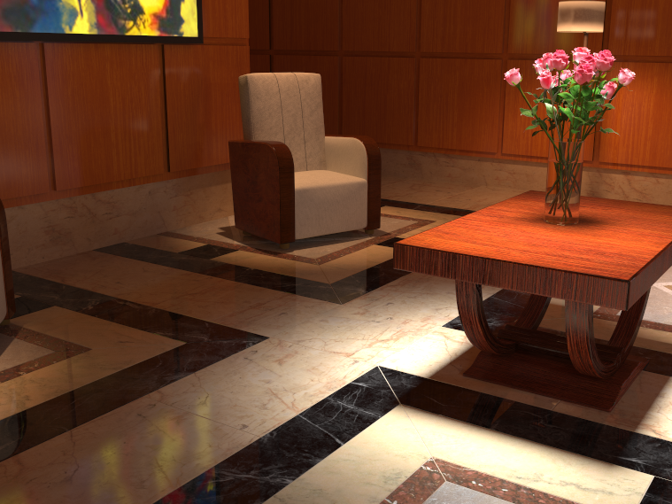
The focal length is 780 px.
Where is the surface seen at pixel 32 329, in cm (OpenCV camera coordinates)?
(-123, 31, 323)

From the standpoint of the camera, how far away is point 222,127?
5.13m

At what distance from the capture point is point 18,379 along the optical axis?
2.74m

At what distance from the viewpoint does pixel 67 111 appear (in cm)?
416

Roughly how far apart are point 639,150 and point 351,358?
3805mm

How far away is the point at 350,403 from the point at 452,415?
335 mm

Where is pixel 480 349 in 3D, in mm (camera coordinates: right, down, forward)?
(505, 340, 2724)

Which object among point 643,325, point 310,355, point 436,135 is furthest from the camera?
point 436,135

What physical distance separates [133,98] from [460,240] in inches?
106

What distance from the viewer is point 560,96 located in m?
2.62

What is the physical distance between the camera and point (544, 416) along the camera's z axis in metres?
2.45

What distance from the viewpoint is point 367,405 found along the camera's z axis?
8.31 feet

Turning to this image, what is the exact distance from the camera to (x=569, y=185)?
263 cm

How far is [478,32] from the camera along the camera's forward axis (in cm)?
632

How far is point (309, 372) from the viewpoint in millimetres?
2792

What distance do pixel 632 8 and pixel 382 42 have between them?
215 cm

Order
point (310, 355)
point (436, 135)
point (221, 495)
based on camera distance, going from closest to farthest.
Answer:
point (221, 495) < point (310, 355) < point (436, 135)

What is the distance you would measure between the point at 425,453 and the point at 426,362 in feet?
2.19

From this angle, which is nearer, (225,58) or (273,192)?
(273,192)

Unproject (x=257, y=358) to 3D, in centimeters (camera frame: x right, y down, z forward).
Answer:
(-29, 39, 292)

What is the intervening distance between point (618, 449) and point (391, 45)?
515cm

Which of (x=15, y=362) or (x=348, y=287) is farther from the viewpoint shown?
(x=348, y=287)

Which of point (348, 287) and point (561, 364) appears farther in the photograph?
point (348, 287)
